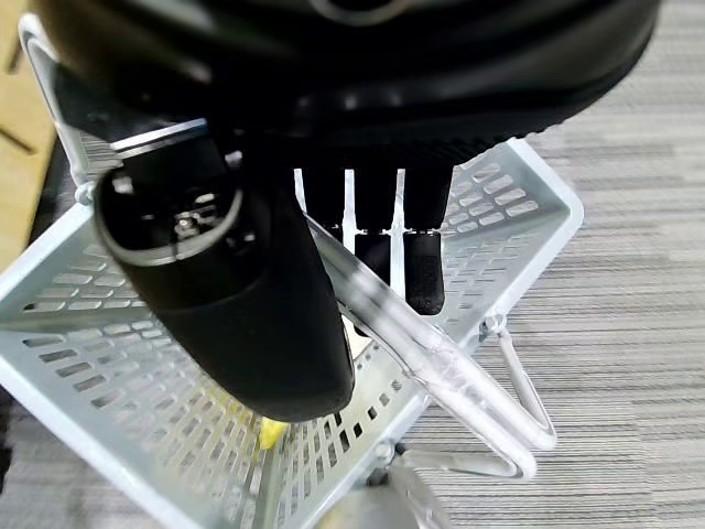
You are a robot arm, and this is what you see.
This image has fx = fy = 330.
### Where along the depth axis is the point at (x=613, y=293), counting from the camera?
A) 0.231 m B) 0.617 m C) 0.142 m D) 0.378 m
B)

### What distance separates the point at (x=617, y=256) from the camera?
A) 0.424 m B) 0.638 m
B)

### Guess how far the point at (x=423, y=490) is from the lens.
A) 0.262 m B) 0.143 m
B)

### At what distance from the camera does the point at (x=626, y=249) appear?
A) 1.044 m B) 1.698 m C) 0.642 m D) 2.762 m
C)

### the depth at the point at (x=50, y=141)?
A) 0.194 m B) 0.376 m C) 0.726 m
C)

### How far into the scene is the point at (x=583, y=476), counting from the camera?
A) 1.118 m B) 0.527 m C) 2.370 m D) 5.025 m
B)

